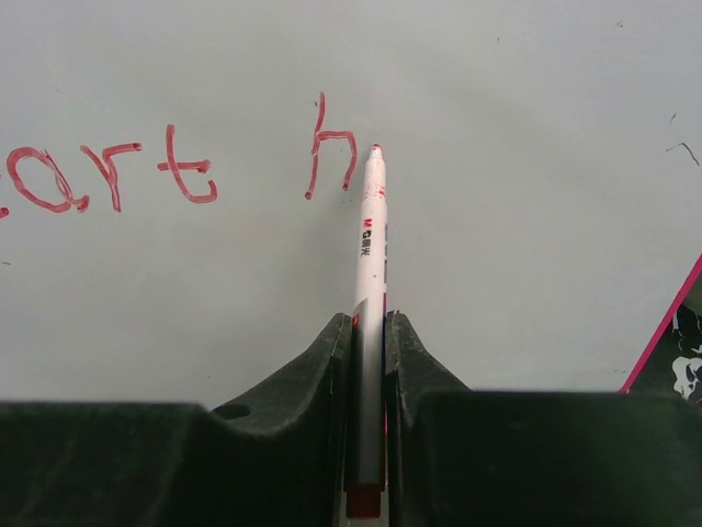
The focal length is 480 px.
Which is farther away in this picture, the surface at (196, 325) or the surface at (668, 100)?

surface at (196, 325)

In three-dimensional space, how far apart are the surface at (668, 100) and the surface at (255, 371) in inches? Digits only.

9.6

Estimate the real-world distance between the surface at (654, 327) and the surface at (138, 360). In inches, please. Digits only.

12.1

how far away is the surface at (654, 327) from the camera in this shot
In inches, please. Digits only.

11.3

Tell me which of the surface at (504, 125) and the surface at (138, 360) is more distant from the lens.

surface at (138, 360)

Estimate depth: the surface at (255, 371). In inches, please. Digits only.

10.9

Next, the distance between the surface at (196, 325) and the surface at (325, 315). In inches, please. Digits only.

2.6

